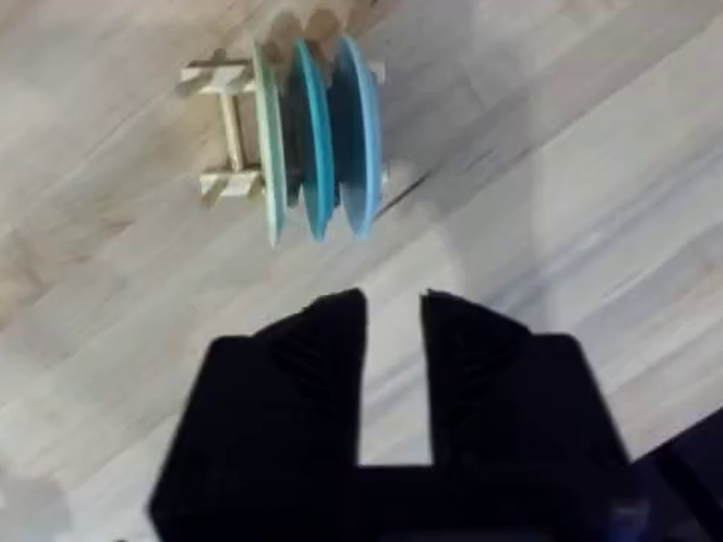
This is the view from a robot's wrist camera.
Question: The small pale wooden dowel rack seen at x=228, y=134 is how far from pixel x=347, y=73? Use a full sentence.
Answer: Going straight from pixel x=347, y=73 to the small pale wooden dowel rack seen at x=228, y=134 covers 11.4 centimeters.

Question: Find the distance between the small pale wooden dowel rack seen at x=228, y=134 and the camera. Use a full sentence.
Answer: The distance between the lens and the small pale wooden dowel rack seen at x=228, y=134 is 36.6 centimeters.

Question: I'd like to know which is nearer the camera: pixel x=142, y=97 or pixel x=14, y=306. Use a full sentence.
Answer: The nearer to the camera, of pixel x=142, y=97 and pixel x=14, y=306, is pixel x=142, y=97.

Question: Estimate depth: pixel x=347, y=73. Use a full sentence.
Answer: Pixel x=347, y=73 is at a depth of 28.5 centimeters.

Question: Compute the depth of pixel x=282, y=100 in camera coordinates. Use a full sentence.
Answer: The photo places pixel x=282, y=100 at a depth of 34.4 centimeters.

